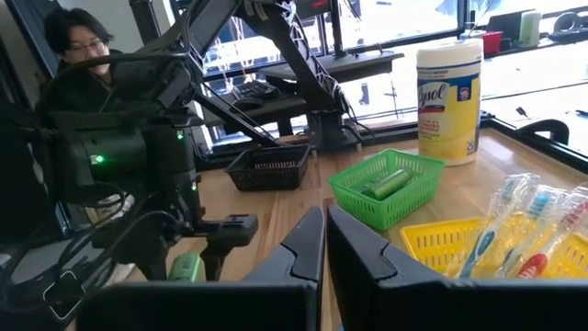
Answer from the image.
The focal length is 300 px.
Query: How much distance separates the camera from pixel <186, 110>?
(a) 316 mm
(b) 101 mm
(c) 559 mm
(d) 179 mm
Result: (a) 316 mm
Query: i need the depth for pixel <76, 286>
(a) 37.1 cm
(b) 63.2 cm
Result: (a) 37.1 cm
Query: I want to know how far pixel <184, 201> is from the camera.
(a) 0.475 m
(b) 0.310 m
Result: (b) 0.310 m
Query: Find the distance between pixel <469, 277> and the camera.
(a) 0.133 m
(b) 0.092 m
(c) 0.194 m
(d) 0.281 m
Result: (d) 0.281 m
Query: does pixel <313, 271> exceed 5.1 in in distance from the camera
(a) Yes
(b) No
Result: (b) No
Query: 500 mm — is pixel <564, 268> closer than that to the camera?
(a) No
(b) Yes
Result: (b) Yes
